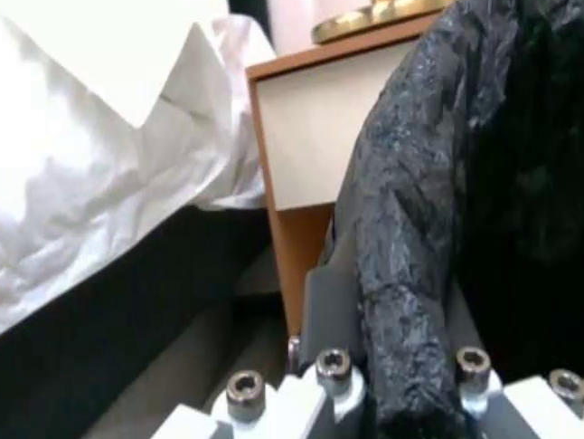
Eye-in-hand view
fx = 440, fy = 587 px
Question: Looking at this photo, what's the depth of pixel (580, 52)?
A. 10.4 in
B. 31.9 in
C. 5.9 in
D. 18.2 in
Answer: C. 5.9 in

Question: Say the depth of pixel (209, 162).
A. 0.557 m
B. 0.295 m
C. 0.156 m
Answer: A. 0.557 m

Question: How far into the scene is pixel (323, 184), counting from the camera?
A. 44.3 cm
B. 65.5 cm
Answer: B. 65.5 cm

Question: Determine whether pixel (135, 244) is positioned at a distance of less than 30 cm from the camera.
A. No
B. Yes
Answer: A. No

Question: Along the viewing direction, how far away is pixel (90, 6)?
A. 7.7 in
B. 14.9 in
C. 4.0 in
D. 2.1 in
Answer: B. 14.9 in

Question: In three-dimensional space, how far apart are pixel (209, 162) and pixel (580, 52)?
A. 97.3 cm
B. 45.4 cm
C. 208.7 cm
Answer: B. 45.4 cm

